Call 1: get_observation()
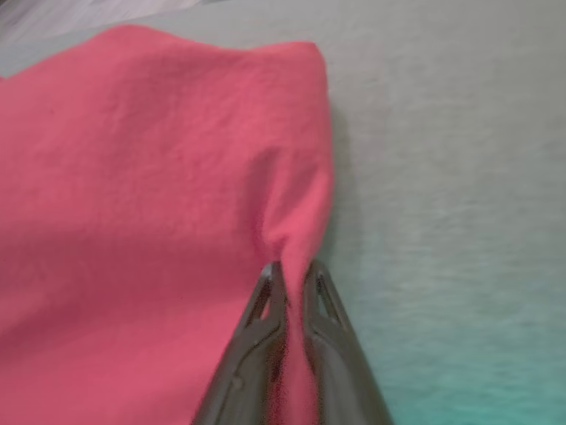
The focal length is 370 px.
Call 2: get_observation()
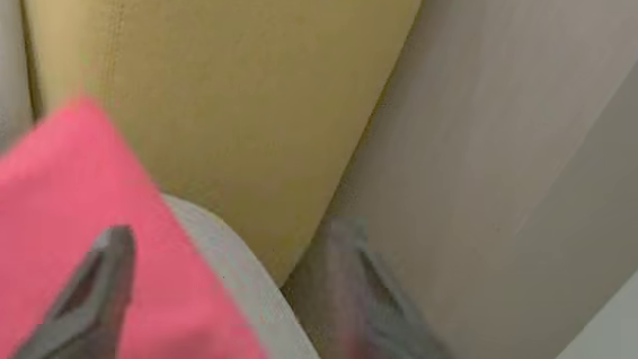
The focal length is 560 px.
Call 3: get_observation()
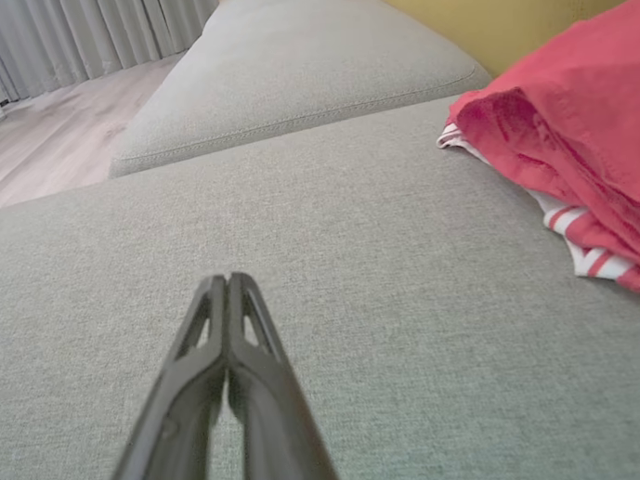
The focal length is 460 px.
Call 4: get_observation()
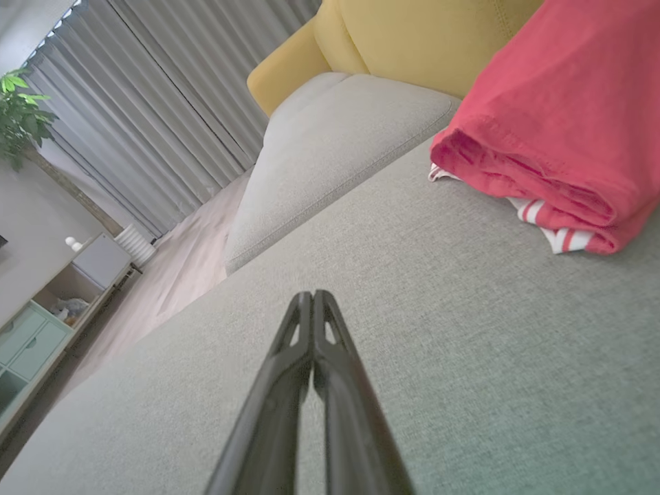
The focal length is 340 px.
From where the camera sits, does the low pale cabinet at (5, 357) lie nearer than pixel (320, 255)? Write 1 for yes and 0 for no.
0
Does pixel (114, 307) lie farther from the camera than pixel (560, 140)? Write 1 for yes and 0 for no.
1
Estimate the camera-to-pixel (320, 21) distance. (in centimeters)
I'd say 190.6 cm.
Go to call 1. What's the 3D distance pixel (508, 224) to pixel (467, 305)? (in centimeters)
Straight line: 2.6 cm.
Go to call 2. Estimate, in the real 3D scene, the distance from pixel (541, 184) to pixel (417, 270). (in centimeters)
Roughly 14.9 cm.
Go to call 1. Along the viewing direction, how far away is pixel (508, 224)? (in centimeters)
It's roughly 9.6 cm from the lens.
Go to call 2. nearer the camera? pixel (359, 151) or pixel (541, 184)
That's pixel (541, 184).
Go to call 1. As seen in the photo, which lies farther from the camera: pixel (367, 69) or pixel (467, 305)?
Pixel (367, 69) is the farther one.
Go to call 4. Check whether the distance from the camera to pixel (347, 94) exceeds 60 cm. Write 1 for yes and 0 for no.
1
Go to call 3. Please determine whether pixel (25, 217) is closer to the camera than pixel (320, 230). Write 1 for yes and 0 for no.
0
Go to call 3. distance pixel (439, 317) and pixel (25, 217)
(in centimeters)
Approximately 36.9 cm.
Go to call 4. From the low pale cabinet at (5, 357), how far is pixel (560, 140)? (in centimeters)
I get 243.5 cm.
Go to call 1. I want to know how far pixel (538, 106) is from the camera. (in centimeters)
The camera is 11.8 cm from pixel (538, 106).
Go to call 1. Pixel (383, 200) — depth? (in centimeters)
I'd estimate 11.0 cm.
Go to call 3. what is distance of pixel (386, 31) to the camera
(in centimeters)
About 78.4 cm.
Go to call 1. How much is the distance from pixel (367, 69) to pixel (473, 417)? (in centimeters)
Around 12.8 cm, point to point.
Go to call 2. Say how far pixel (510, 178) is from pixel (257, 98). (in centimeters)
The distance is about 21.3 cm.
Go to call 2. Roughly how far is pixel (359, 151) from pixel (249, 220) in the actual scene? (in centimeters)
Roughly 14.2 cm in a straight line.
